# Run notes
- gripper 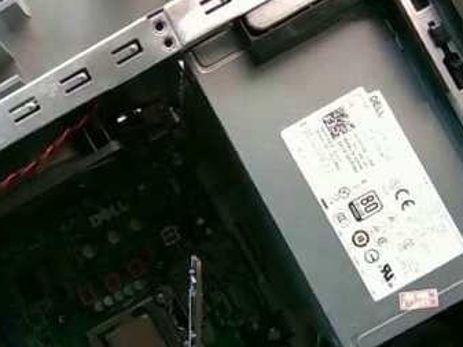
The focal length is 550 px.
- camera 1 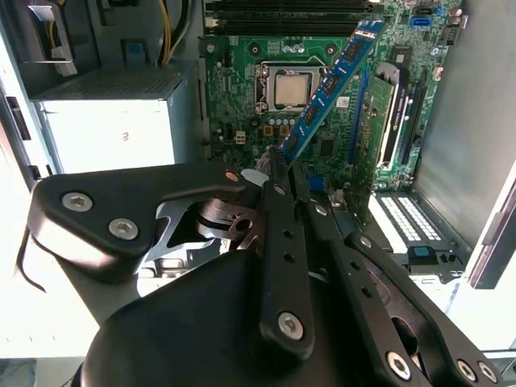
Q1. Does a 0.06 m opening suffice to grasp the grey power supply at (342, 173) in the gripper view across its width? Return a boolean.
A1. false

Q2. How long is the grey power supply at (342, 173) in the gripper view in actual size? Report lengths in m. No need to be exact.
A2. 0.12

